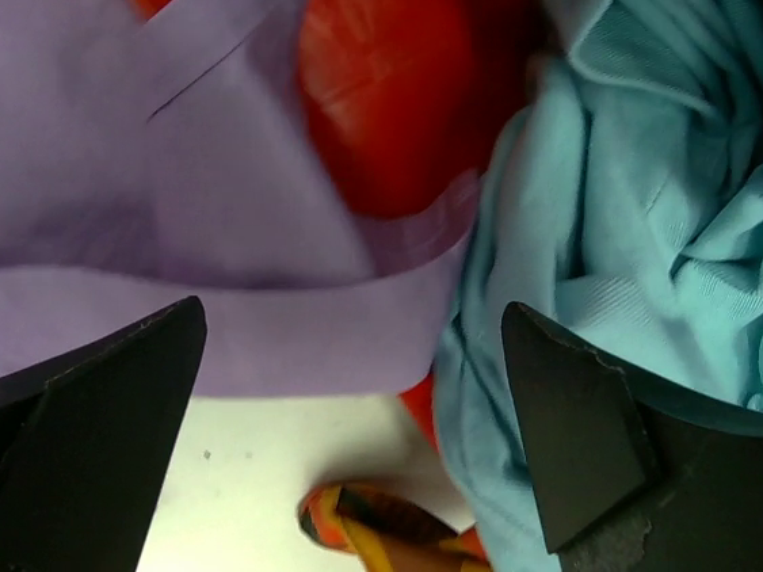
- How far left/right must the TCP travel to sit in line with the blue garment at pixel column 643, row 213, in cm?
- Measured sideways from the fingers, the position of the blue garment at pixel column 643, row 213 is 10.0 centimetres right.
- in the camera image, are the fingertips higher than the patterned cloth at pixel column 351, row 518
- Yes.
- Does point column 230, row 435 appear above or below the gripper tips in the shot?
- Point column 230, row 435 appears below the gripper tips in the shot.
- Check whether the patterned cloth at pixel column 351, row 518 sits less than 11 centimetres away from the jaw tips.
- No.
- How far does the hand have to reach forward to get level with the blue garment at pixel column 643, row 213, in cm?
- Counting only the direction the gripper points, the blue garment at pixel column 643, row 213 is ahead of the jaw tips by 4.8 centimetres.
